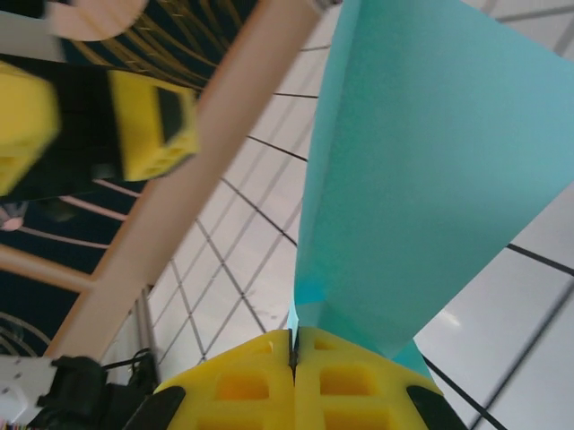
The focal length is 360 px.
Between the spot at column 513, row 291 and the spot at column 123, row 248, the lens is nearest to the spot at column 513, row 291.
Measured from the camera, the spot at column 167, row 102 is 15.8 centimetres away.
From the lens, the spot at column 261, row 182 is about 58.2 centimetres away.
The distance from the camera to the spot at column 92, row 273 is 73.4 centimetres.
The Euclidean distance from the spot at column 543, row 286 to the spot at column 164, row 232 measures 68.0 centimetres.
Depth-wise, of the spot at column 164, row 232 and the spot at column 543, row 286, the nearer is the spot at column 543, row 286.
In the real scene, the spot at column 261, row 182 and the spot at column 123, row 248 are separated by 36.0 centimetres, point to point.
